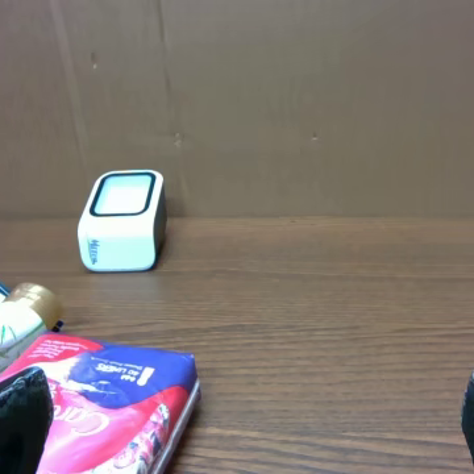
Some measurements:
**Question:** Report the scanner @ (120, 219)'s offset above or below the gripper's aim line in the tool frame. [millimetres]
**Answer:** Down 117mm

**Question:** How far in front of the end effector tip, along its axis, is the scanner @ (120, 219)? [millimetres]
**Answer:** Roughly 386mm

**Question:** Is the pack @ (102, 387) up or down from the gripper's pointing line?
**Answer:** Down

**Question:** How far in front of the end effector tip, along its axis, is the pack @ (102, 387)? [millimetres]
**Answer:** Roughly 129mm

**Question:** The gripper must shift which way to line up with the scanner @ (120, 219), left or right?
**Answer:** Left

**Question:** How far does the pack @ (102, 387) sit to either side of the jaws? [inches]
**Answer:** Left 3.8in

